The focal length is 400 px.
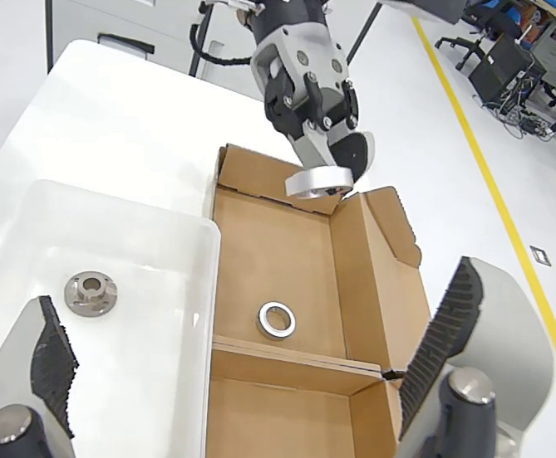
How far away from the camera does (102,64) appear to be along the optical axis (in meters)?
0.734

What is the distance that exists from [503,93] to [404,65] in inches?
35.21

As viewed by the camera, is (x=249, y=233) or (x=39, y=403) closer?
(x=39, y=403)

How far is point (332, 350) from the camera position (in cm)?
52.0

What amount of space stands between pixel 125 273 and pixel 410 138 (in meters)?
2.433

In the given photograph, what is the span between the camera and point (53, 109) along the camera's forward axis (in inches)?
24.01

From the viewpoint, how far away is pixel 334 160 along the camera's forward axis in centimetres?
30.9

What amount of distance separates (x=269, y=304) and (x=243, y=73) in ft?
2.608

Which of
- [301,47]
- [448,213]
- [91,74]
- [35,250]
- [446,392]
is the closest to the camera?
[446,392]

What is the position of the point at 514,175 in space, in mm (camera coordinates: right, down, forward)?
(1636, -375, 2858)

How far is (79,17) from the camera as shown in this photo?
1037 mm

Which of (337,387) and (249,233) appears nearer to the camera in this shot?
(337,387)

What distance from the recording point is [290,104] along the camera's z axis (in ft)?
0.975

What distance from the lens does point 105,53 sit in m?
0.758

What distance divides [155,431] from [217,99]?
614 millimetres

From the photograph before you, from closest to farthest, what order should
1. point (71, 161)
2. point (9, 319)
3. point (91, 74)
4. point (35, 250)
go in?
point (9, 319)
point (35, 250)
point (71, 161)
point (91, 74)

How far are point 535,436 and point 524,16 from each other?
4320mm

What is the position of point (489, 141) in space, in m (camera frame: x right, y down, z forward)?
(1.555, -0.651, 3.072)

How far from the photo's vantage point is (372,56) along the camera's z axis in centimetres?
325.2

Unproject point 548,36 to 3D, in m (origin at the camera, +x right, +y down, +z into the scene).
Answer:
(2.328, -1.674, 3.593)

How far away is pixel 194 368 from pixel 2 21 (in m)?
2.128

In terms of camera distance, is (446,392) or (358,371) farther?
(358,371)

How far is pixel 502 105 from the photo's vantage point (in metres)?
3.482
